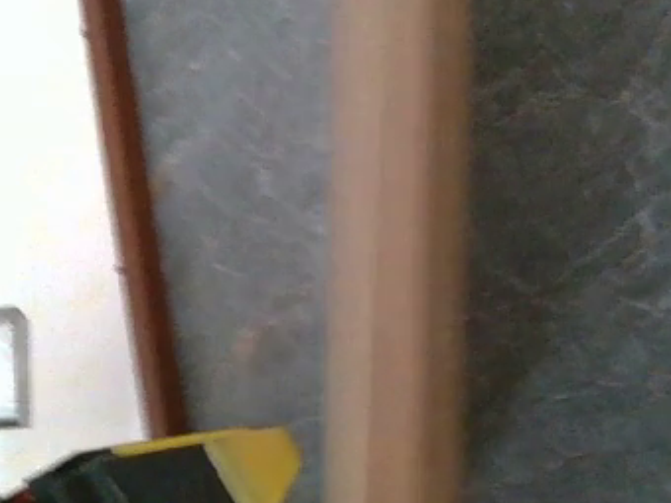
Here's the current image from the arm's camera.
**Question:** Who is nearer to the camera, the surface at (125, 212) or the surface at (512, 350)?
a. the surface at (125, 212)
b. the surface at (512, 350)
**Answer:** b

**Question:** How far do you reckon the surface at (46, 316) is from the surface at (512, 350)?
a. 453 millimeters
b. 288 millimeters
**Answer:** b

**Question:** How distant is the surface at (101, 306) from the surface at (8, 393)?
a. 490 millimeters
b. 233 millimeters
c. 161 millimeters
d. 338 millimeters
**Answer:** c

**Question:** Taking the surface at (8, 393) as the closer one, how much farther is the surface at (46, 316)?
a. 187 millimeters
b. 109 millimeters
c. 64 millimeters
d. 37 millimeters
**Answer:** a

**Question:** hey which is further back, the surface at (476, 328) or the surface at (40, 352)
a. the surface at (40, 352)
b. the surface at (476, 328)
**Answer:** a

**Question:** how far apart the surface at (125, 212) and the surface at (476, 328)
a. 93 millimeters
b. 204 millimeters
**Answer:** b

**Question:** How far is the surface at (101, 306) from me, looking through this camera?
a. 199 millimeters
b. 432 millimeters
**Answer:** b

